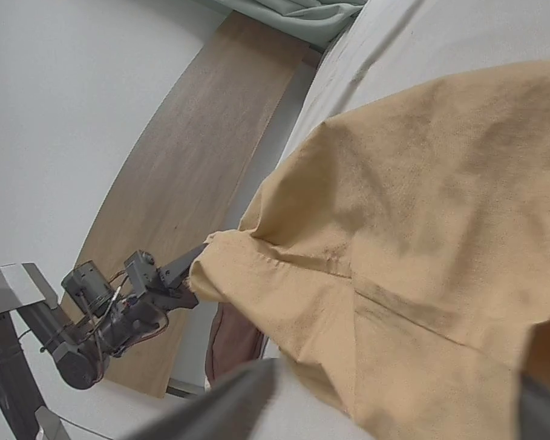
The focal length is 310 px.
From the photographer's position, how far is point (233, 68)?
1.225 meters

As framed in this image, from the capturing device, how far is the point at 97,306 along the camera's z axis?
1.469 ft

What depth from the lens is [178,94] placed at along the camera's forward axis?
3.793 ft

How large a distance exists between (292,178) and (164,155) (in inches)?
36.17

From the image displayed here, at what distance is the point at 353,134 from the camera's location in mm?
213

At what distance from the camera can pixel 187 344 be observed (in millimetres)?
993

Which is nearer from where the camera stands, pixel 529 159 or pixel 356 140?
pixel 529 159

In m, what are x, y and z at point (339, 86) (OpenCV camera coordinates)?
(0.147, -0.331, 0.726)

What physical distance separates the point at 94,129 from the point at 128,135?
0.429ft

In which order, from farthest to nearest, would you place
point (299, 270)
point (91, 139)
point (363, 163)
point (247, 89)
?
point (247, 89) → point (91, 139) → point (299, 270) → point (363, 163)

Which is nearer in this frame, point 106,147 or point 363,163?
point 363,163

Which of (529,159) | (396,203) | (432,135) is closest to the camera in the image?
(529,159)

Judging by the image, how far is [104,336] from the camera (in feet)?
1.446

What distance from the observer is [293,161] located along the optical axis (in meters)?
0.284

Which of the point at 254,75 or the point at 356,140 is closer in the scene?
the point at 356,140

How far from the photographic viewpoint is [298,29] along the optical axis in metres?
1.180

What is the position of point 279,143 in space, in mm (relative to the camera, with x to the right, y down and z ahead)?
(9, -300, 1244)

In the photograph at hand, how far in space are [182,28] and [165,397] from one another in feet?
4.553

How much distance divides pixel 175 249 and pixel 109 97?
631mm

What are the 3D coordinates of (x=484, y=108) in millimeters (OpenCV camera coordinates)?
(92, -51, 113)

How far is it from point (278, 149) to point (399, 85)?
0.877 metres

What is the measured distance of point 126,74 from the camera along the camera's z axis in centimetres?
116.3

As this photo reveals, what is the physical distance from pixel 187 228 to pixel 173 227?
0.043 m
